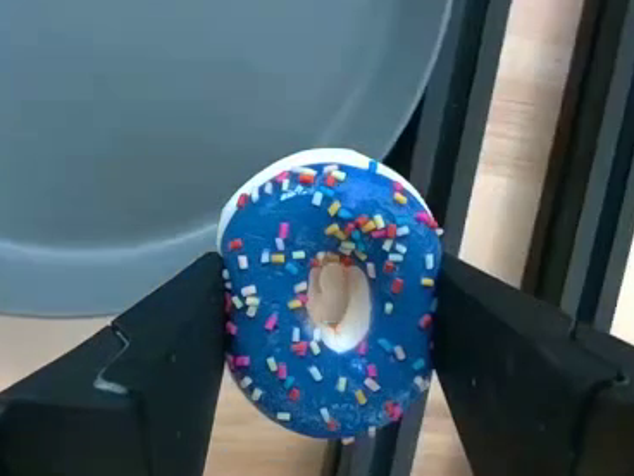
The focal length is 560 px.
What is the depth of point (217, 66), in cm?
15.7
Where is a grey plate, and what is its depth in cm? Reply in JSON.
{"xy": [38, 52], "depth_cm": 15.0}
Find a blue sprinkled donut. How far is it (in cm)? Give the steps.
Pixel: (329, 231)
Edges: (329, 149), (329, 437)
Size in pixels = 437 − 149 = 288 px
Physical size ≈ 5.0 cm
Depth = focal length × physical size ÷ size in pixels = 560 × 5.0 ÷ 288 = 9.7 cm
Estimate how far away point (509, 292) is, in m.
0.085
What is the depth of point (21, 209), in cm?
15.4
